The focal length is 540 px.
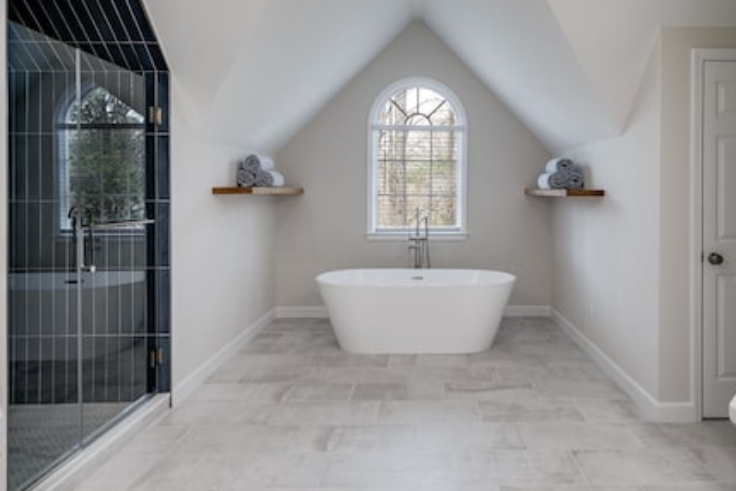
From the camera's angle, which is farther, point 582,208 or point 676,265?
point 582,208

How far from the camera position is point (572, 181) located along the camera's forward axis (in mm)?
4242

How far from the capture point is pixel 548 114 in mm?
4278

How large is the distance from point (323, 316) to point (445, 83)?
8.82 ft

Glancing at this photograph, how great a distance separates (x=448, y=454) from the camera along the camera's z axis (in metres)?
2.66

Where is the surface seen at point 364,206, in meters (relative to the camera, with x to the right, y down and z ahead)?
(-0.02, -0.41, 5.59)

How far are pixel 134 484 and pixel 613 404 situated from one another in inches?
100

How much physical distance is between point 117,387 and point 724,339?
3.32 metres

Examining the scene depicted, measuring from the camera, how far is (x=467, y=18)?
4073 mm

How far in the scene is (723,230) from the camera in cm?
283

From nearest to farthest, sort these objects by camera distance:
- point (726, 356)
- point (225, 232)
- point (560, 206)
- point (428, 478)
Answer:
point (428, 478) → point (726, 356) → point (225, 232) → point (560, 206)

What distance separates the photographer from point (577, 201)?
4426mm

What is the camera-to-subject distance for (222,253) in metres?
4.13

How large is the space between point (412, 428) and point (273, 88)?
96.7 inches

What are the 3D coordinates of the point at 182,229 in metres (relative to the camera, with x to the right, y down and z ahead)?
(-1.11, -0.11, 3.45)

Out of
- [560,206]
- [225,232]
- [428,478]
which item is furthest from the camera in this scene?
[560,206]

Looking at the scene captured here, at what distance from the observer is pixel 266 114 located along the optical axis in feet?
13.9

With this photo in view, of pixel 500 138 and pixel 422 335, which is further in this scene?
pixel 500 138

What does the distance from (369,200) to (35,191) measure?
3366 millimetres

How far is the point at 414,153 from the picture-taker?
5.62 m

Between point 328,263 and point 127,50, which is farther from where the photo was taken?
point 328,263

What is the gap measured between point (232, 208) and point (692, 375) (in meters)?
3.36

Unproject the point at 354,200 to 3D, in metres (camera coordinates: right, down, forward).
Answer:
(-0.12, -0.48, 5.60)
